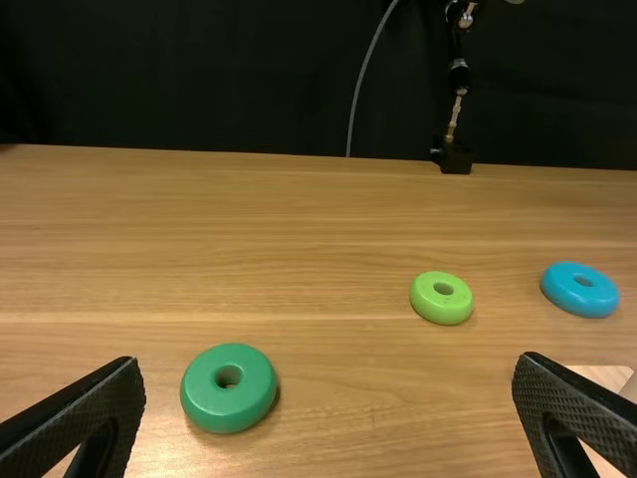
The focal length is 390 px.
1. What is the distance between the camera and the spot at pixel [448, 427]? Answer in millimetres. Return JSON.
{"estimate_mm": 241}
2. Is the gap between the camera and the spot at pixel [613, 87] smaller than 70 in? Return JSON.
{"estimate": true}
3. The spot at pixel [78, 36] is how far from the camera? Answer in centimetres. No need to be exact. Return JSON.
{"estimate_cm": 58}
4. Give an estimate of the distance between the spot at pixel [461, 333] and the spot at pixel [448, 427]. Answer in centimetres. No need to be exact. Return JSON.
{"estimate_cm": 9}
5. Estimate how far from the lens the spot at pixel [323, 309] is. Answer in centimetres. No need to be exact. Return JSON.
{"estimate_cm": 32}
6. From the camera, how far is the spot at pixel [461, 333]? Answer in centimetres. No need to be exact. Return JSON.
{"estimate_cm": 31}
